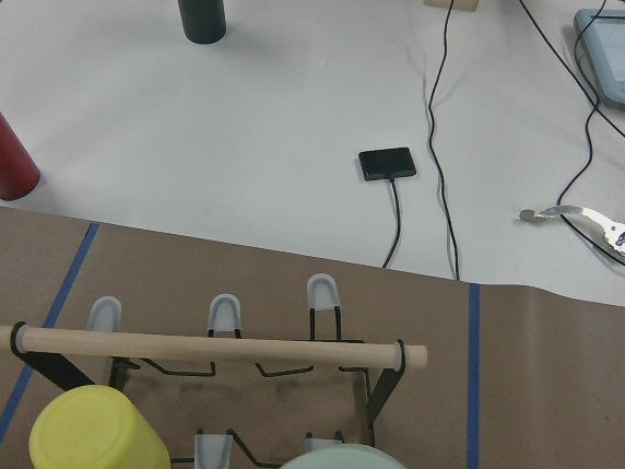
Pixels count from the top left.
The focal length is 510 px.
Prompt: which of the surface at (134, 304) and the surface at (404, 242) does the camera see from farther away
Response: the surface at (404, 242)

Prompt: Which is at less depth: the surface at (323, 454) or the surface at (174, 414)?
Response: the surface at (323, 454)

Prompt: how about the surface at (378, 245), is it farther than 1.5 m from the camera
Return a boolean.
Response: false

